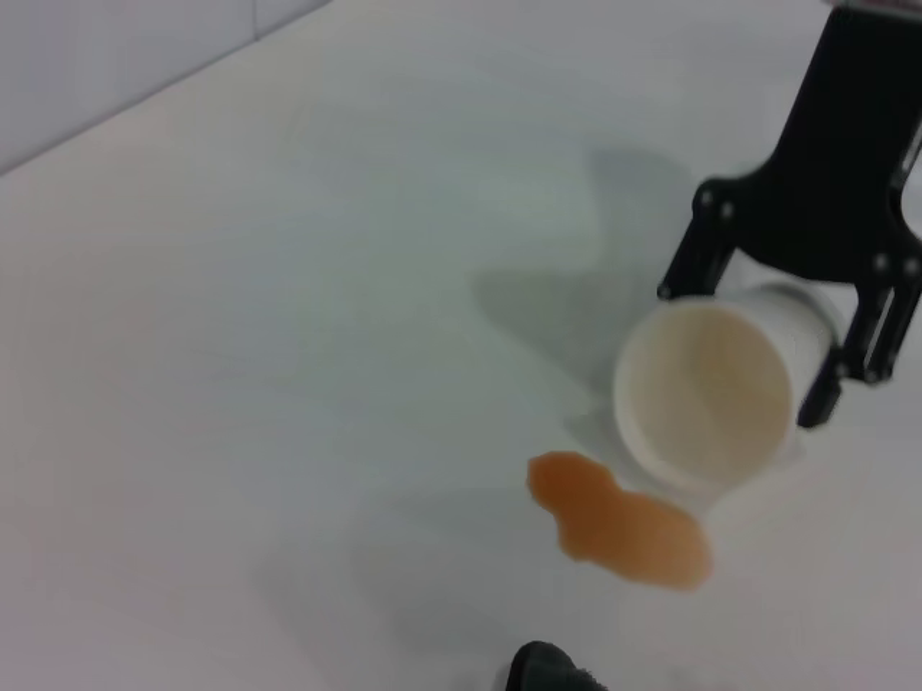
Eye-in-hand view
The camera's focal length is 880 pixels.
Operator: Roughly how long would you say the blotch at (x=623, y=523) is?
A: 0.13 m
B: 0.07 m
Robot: B: 0.07 m
